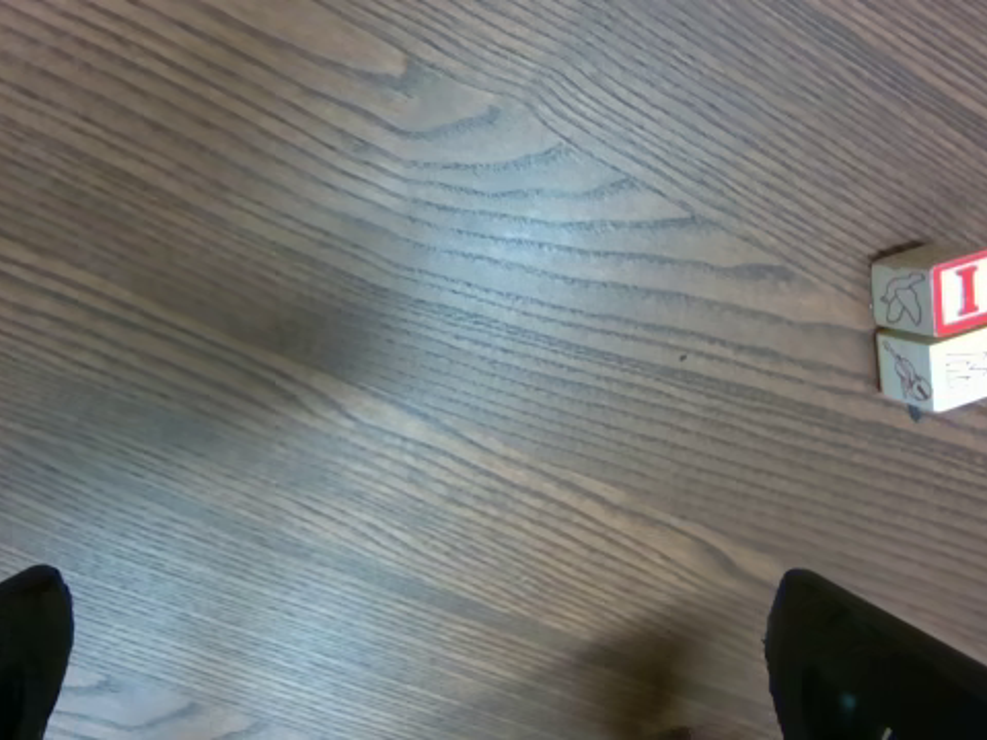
Operator: Robot self-check: advance 140 mm in gripper direction; still short of the cream-faced block @ (934, 371)? (Y/N)
Robot: Y
Operator: how far left or right do the fingers have to go to be in line with the cream-faced block @ (934, 371)
No need to be exact.
Robot: 217 mm to the right
